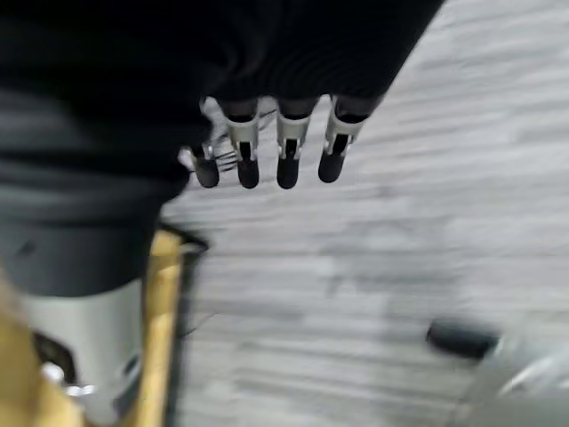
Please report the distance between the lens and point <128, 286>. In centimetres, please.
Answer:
6.5
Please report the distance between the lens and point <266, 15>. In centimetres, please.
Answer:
5.7
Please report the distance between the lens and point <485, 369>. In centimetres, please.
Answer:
50.0
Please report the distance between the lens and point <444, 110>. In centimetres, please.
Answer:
67.0
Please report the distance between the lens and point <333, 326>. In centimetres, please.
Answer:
61.7
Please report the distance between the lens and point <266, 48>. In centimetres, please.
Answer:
6.5
